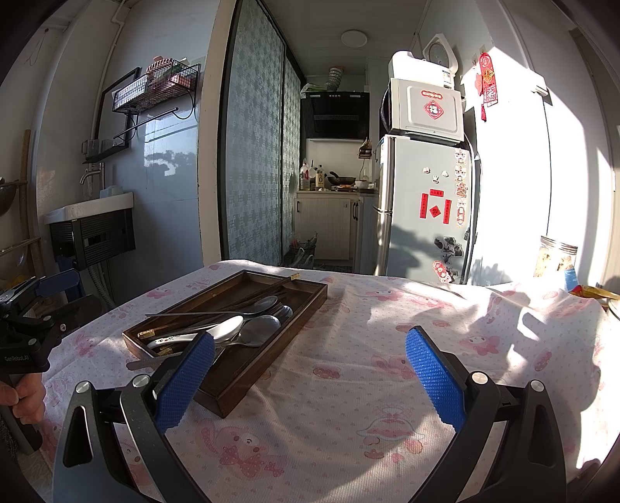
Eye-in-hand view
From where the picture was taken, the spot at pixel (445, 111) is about 68.9 centimeters away.
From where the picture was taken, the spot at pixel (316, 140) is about 241.9 centimeters away.
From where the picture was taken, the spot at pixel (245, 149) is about 113.4 centimeters away.
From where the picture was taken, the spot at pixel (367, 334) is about 30.1 centimeters away.
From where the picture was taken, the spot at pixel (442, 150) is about 74.6 centimeters away.
